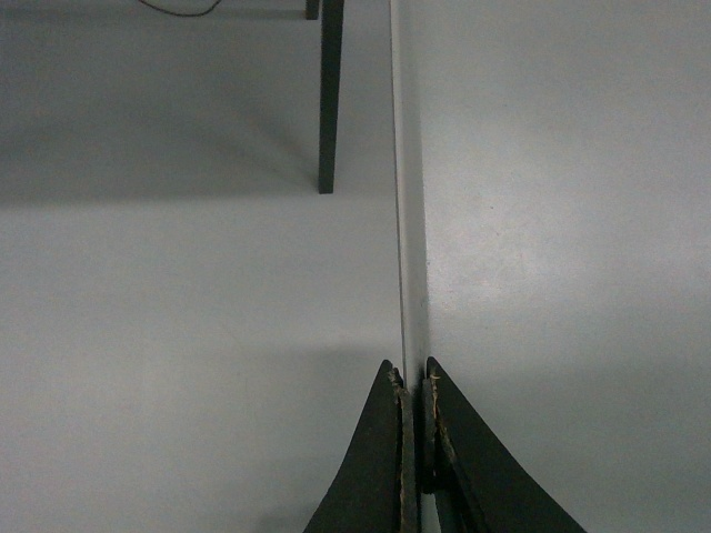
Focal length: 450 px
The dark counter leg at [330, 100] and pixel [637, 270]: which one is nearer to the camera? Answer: Going with pixel [637, 270].
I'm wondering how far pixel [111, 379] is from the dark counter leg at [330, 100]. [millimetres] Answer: Estimated: 712 millimetres.
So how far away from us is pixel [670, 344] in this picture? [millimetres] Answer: Looks like 115 millimetres.
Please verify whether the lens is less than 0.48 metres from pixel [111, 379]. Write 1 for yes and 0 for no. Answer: 0
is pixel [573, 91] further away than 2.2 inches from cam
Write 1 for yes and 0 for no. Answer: 1
